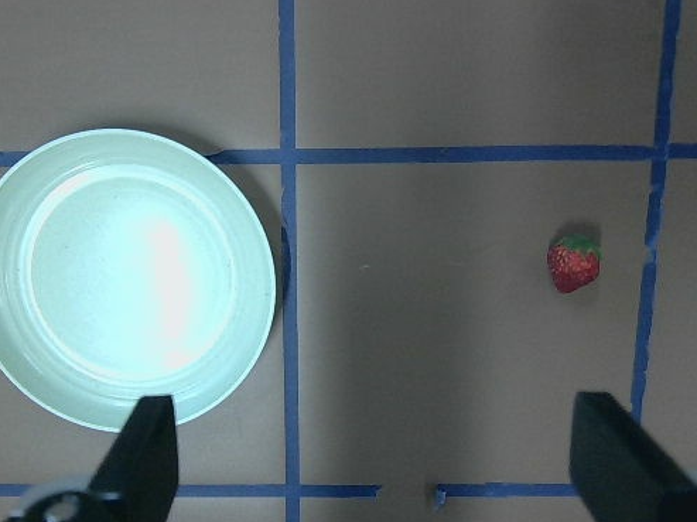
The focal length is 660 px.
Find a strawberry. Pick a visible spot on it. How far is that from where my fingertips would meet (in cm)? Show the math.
Where the fingertips would meet: at (372, 413), depth ≈ 15.9 cm
Strawberry: at (573, 259), depth ≈ 40.6 cm
Ahead = object depth − fingertip depth = 40.6 − 15.9 = 24.7 cm
Right of the fingertips ≈ 14.1 cm
Down from the fingertips ≈ -3.4 cm
Total distance = √(ahead² + right² + down²) = √(24.7² + 14.1² + (-3.4)²) = 28.6 cm
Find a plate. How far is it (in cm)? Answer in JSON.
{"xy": [123, 280], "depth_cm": 43.7}
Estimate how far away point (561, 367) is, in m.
0.45
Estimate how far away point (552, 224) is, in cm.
43.0
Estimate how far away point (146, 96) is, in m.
0.42
